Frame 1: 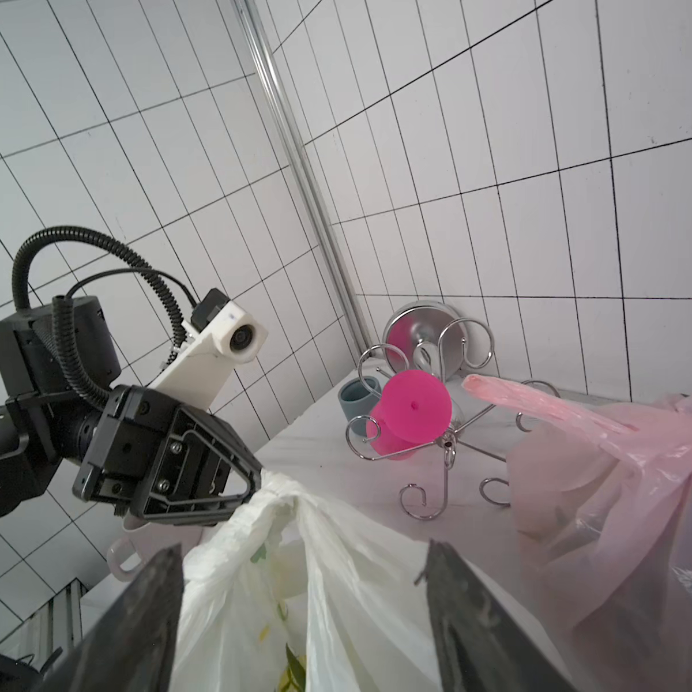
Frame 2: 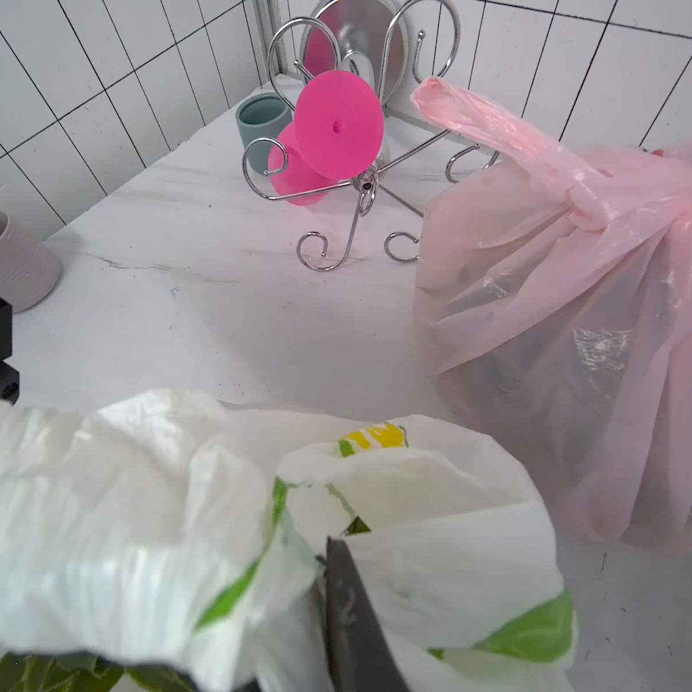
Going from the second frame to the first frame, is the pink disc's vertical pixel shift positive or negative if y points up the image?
negative
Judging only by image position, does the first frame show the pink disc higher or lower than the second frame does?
lower
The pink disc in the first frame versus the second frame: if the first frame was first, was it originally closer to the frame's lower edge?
yes
